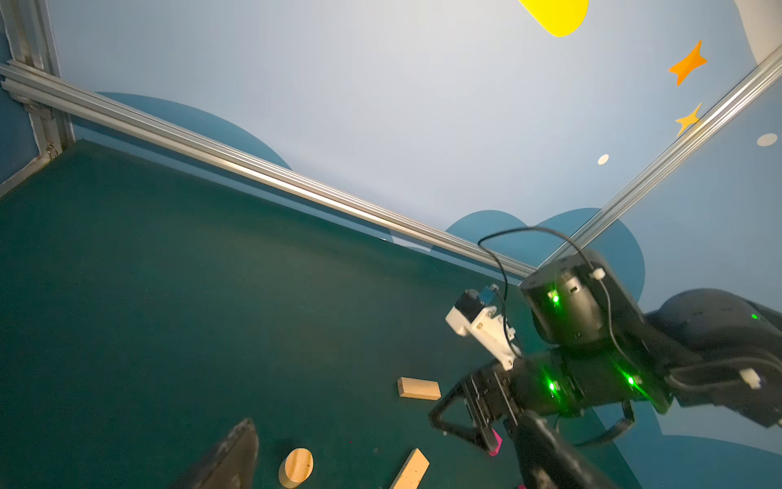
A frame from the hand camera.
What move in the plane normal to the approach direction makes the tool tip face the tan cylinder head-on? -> left by 91 mm; down by 211 mm
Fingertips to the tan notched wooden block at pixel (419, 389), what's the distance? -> about 375 mm
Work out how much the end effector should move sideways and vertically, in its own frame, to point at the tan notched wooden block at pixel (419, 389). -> right by 59 mm; down by 271 mm
